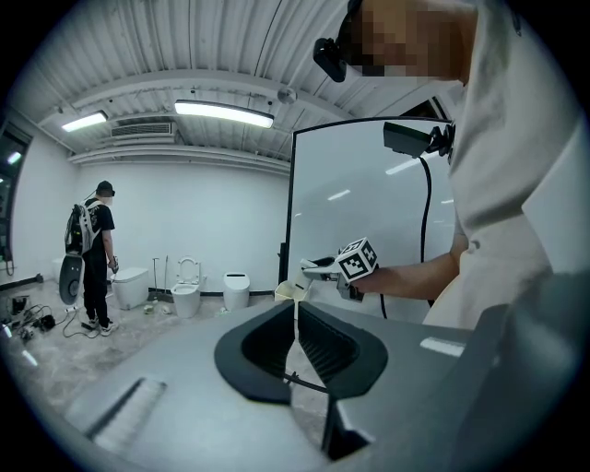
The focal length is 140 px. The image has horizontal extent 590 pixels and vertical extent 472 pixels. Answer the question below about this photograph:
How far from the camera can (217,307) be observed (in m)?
1.91

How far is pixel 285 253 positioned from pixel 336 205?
11.68 inches

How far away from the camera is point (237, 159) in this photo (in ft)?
7.28

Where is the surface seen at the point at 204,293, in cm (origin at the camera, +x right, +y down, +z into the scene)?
(-165.4, 108.6, 218.6)

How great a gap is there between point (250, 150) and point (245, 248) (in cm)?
198.8

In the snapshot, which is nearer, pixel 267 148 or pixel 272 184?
pixel 267 148

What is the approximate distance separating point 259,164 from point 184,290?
7.930ft

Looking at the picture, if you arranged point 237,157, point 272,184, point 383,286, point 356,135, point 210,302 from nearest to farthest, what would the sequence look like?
point 383,286
point 356,135
point 210,302
point 237,157
point 272,184

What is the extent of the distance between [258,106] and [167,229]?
98.71 inches

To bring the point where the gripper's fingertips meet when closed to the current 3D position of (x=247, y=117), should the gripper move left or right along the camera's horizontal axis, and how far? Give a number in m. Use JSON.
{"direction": "left", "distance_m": 0.556}

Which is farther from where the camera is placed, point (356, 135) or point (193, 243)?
point (193, 243)

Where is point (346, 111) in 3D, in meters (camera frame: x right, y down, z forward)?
(0.699, -1.672, 1.450)

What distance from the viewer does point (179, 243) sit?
2.10 m

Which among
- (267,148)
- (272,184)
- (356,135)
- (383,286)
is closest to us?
(383,286)

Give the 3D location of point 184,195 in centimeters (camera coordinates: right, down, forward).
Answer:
(-203.4, -72.1, 215.0)

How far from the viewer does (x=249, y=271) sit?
261.8 centimetres

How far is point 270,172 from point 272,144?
647mm

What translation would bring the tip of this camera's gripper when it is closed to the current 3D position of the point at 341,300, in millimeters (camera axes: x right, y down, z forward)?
(174, 204, 384)

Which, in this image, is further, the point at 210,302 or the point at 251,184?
the point at 251,184

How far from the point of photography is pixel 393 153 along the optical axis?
43.3 cm

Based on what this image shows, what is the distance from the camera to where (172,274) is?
2.01 m

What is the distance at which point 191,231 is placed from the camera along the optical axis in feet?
7.22

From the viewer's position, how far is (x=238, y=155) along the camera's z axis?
2132mm

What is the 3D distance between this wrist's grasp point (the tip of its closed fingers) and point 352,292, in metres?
0.30

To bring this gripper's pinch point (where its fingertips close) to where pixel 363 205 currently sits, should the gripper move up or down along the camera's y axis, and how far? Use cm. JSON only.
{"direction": "up", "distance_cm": 16.3}

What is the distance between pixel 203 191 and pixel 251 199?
3.099 feet

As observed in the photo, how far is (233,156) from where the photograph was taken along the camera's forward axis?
2.17 m
